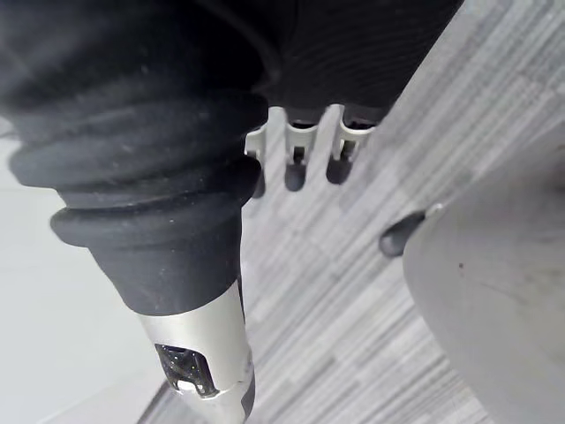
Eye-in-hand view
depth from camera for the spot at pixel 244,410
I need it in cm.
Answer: It's 8.4 centimeters away.
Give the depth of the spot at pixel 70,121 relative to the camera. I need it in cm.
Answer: That's 4.6 centimeters.
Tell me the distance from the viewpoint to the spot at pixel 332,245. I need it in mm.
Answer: Maybe 618 millimeters.
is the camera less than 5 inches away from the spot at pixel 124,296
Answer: yep
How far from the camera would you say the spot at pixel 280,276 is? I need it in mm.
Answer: Roughly 683 millimeters.
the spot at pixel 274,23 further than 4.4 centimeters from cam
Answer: yep
